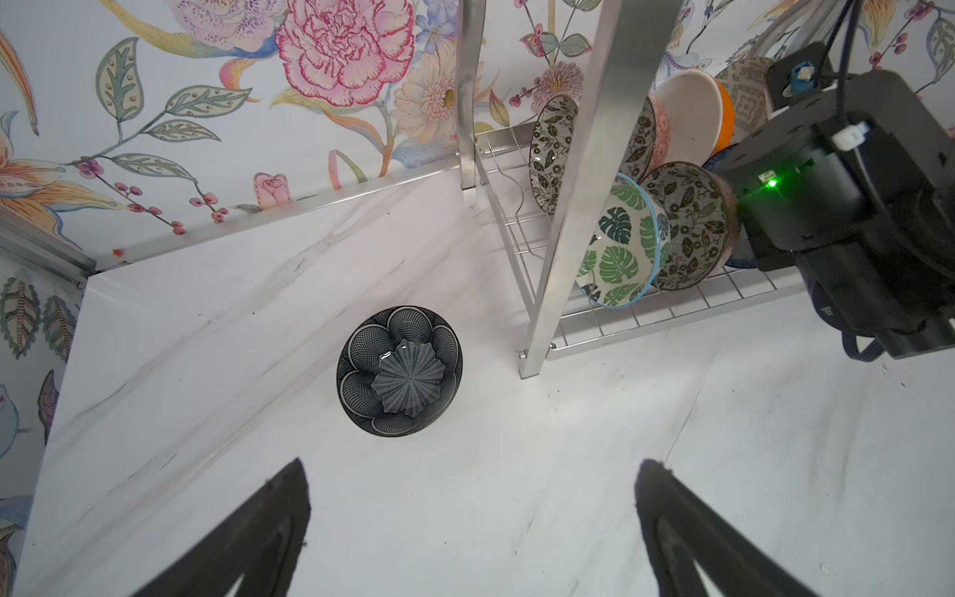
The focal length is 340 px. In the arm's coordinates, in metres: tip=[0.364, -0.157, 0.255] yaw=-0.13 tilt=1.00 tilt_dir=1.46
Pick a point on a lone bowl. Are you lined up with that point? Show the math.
Lone bowl: pixel (399, 371)
Going straight down, the gripper lands at: (482, 493)
Error right in the image ≈ -0.084 m
Error up in the image ≈ 0.101 m
Image right, in the arm's axes = (cos(yaw), sin(yaw)) = (cos(-0.13), sin(-0.13)) = (0.992, -0.130)
Image up, in the arm's axes = (-sin(yaw), cos(yaw)) = (0.130, 0.992)
Move = error right × image right + error up × image up = -0.084 × (0.992, -0.130) + 0.101 × (0.130, 0.992) = (-0.070, 0.111) m
New position = tip + move = (0.364, -0.157) + (-0.070, 0.111) = (0.294, -0.046) m
Length of the move = √((-0.070)² + 0.111²) = 0.131 m
Lined up (within 0.02 m)? 0.131 ≥ 0.02, so no
